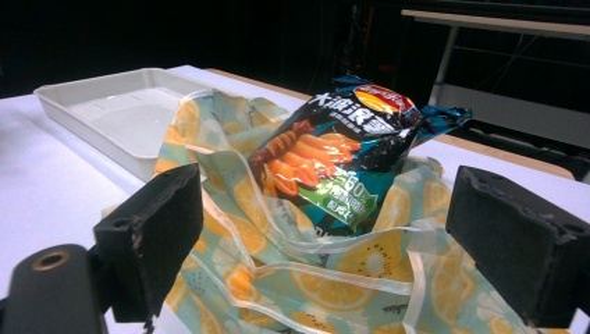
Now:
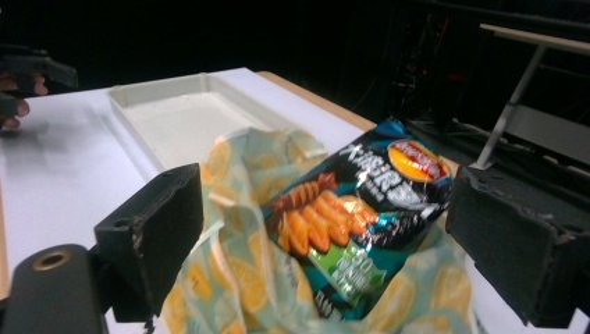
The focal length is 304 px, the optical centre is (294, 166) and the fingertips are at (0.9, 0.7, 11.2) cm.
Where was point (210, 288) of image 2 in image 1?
[205, 241]
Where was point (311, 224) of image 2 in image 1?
[295, 167]
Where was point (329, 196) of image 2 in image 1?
[308, 139]
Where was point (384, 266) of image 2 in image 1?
[375, 190]
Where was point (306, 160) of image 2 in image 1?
[273, 123]
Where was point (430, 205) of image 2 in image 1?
[404, 129]
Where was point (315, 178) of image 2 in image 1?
[289, 128]
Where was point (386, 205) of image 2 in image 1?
[364, 135]
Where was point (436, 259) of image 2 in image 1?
[420, 176]
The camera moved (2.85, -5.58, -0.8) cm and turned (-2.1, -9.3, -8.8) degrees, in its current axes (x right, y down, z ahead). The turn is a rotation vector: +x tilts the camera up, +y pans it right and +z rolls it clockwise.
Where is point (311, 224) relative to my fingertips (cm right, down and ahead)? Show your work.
In image 1: (295, 167)
Lens distortion: small
Without the rotation = (295, 167) rotated by (2.1, 9.3, 8.8) degrees = (345, 160)
Disparity in y = 160 − 224 = -64 px
Pixels from centre = 160 − 166 = -6 px
Depth = (focal length × move down − pixels from centre × move ahead) ÷ disparity = (304 × (-5.58) − (-6) × (-0.8)) ÷ (-64) = (-1696.32 − 4.8) ÷ (-64) = -1701.12 ÷ (-64) = 26.6 cm
Right of the camera = (x − centre x) × depth ÷ focal length = (311 − 294) × 26.6 ÷ 304 = 1.5 cm
Down from the camera = (y − centre y) × depth ÷ focal length = (224 − 166) × 26.6 ÷ 304 = 5.1 cm
From the fingertips = (right, down, depth) − fingertips = (1.5, 5.1, 26.6) − (0.9, 0.7, 11.2) = (0.6, 4.4, 15.4) cm
Between the fingers? no
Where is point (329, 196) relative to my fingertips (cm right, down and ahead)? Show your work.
In image 1: (308, 139)
Lens distortion: small
Without the rotation = (308, 139) rotated by (2.1, 9.3, 8.8) degrees = (363, 133)
Disparity in y = 133 − 196 = -63 px
Pixels from centre = 133 − 166 = -33 px
Depth = (focal length × move down − pixels from centre × move ahead) ÷ disparity = (304 × (-5.58) − (-33) × (-0.8)) ÷ (-63) = (-1696.32 − 26.4) ÷ (-63) = -1722.72 ÷ (-63) = 27.3 cm
Right of the camera = (x − centre x) × depth ÷ focal length = (329 − 294) × 27.3 ÷ 304 = 3.1 cm
Down from the camera = (y − centre y) × depth ÷ focal length = (196 − 166) × 27.3 ÷ 304 = 2.7 cm
From the fingertips = (right, down, depth) − fingertips = (3.1, 2.7, 27.3) − (0.9, 0.7, 11.2) = (2.2, 2.0, 16.1) cm
Between the fingers? no
